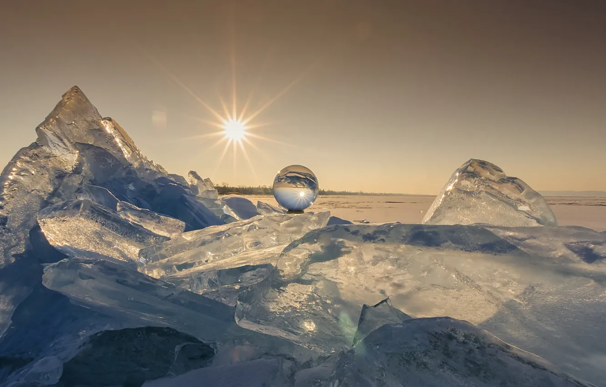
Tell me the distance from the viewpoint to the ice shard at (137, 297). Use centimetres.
52.8

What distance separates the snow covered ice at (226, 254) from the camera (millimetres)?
758

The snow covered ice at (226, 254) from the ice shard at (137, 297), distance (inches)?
9.6

